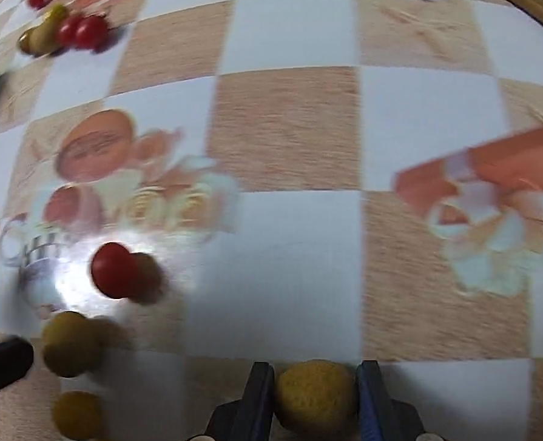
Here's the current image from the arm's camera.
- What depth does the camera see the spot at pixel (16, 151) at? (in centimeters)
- 19.4 cm
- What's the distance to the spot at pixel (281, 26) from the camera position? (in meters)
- 0.177 m
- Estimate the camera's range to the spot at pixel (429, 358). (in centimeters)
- 11.5 cm
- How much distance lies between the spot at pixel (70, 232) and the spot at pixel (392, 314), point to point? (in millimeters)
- 149 mm
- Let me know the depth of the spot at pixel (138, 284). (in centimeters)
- 14.2 cm
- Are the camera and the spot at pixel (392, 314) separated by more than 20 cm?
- no
